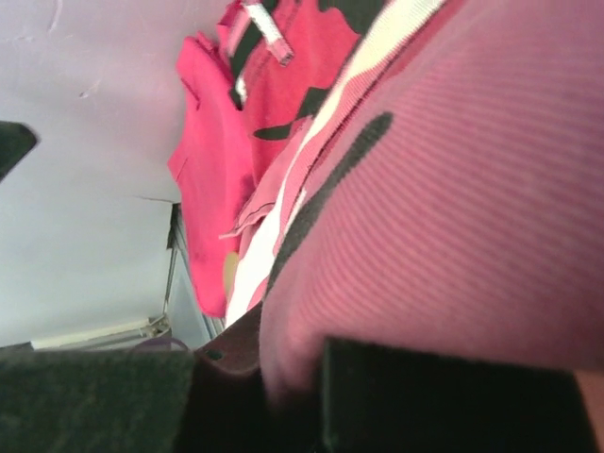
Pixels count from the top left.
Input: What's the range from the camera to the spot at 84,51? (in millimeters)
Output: 427 millimeters
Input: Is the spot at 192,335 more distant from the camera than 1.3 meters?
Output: No
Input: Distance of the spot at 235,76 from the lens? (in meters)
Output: 0.283 meters
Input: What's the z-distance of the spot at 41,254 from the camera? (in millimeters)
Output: 597 millimeters
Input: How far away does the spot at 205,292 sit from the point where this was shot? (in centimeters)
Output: 41.9 centimeters
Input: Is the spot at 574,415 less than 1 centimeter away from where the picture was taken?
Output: No
